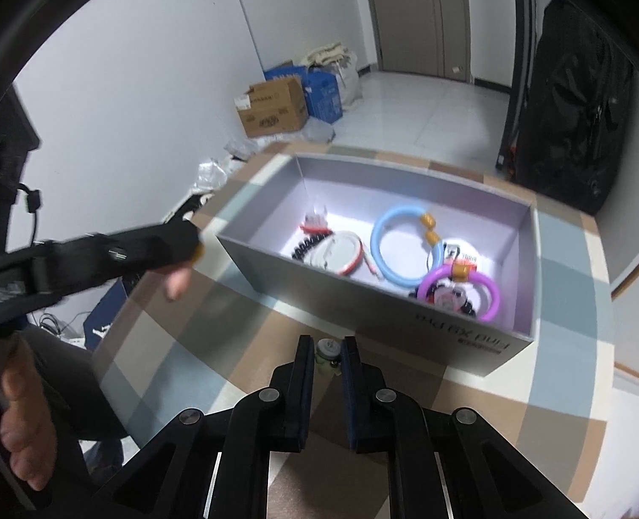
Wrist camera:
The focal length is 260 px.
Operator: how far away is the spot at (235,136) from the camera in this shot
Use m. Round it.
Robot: 1.09 metres
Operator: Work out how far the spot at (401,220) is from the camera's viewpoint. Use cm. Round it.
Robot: 19 centimetres
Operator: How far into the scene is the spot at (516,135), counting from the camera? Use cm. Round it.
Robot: 77 centimetres
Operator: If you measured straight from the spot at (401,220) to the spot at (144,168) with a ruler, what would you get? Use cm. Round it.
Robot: 98 centimetres
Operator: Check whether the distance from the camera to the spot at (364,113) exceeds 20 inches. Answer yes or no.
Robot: yes
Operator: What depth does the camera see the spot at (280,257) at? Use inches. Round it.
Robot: 5 inches
